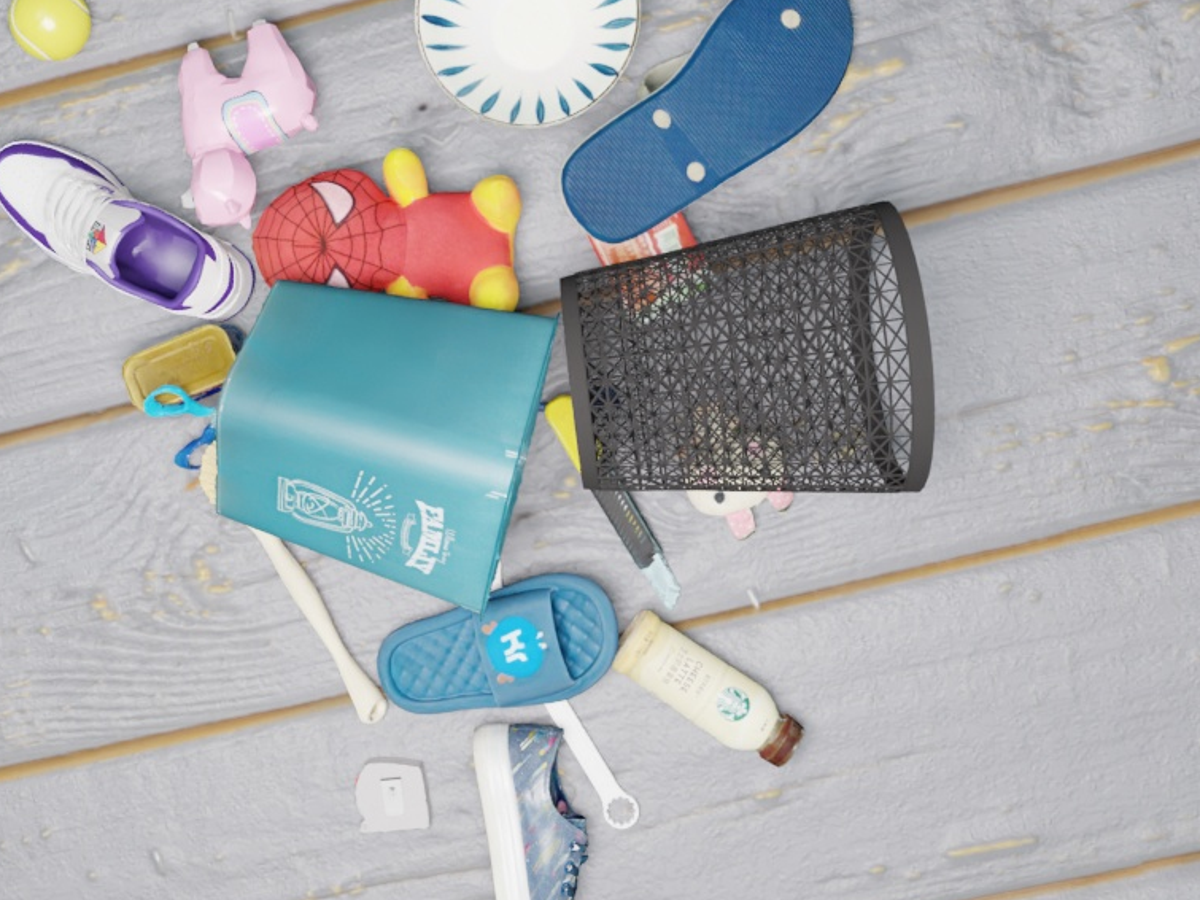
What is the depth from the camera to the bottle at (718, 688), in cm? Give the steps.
Edge pixels: (623, 634), (794, 749)
Real size parallel to the image plane ≈ 16.7 cm
Size in the image = sqrt((794 - 623)^2 + (749 - 634)^2) = 206 px
Focal length ≈ 1460 px
Depth = focal length * real size / size in the image = 1460 * 16.7 / 206 = 118.4 cm
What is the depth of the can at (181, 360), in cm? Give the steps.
Edge pixels: (123, 382), (241, 343)
Real size parallel to the image plane ≈ 10.3 cm
Size in the image = sqrt((241 - 123)^2 + (382 - 343)^2) = 124 px
Depth = focal length * real size / size in the image = 1460 * 10.3 / 124 = 121.3 cm
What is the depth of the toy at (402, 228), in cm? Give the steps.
Edge pixels: (259, 216), (514, 245)
Real size parallel to the image plane ≈ 20.6 cm
Size in the image = sqrt((514 - 259)^2 + (245 - 216)^2) = 257 px
Depth = focal length * real size / size in the image = 1460 * 20.6 / 257 = 117.0 cm
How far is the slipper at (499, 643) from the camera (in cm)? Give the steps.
Edge pixels: (385, 693), (616, 616)
Real size parallel to the image plane ≈ 19.8 cm
Size in the image = sqrt((616 - 385)^2 + (693 - 616)^2) = 243 px
Depth = focal length * real size / size in the image = 1460 * 19.8 / 243 = 119.0 cm
